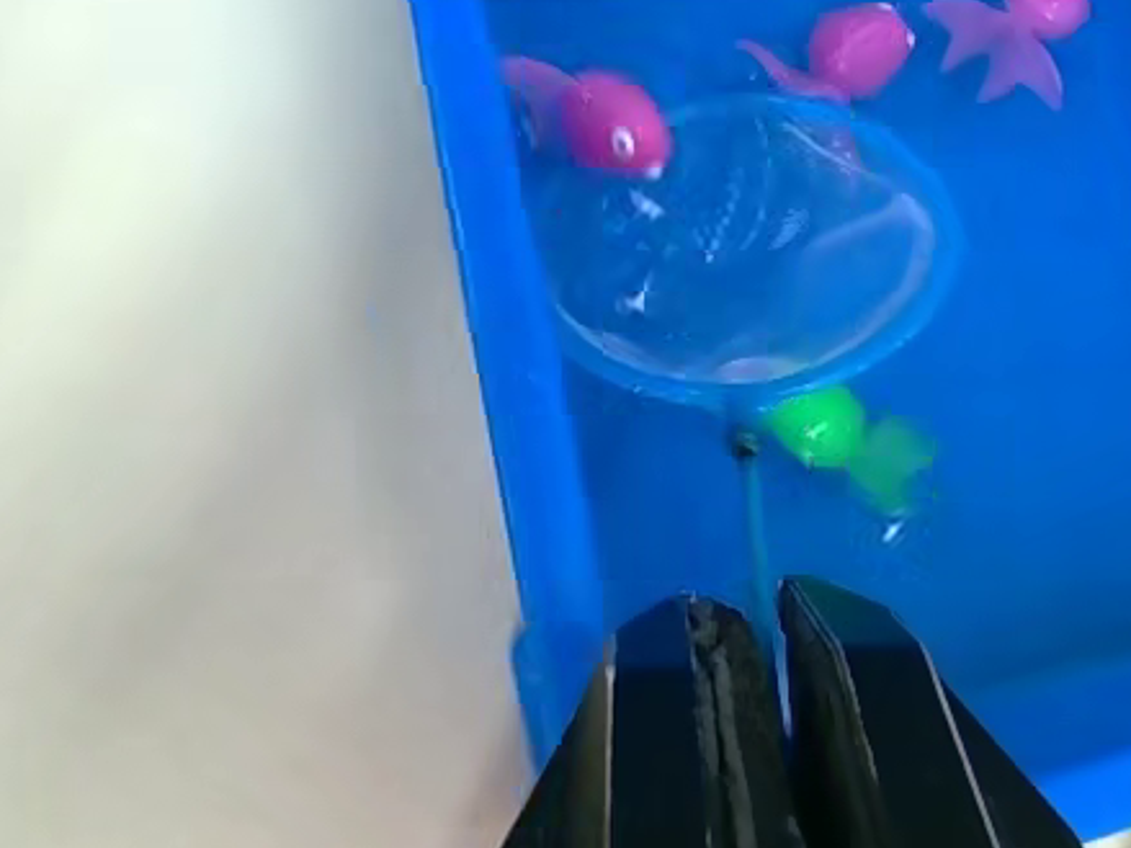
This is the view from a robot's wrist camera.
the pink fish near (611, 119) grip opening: 17 mm
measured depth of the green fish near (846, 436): 181 mm
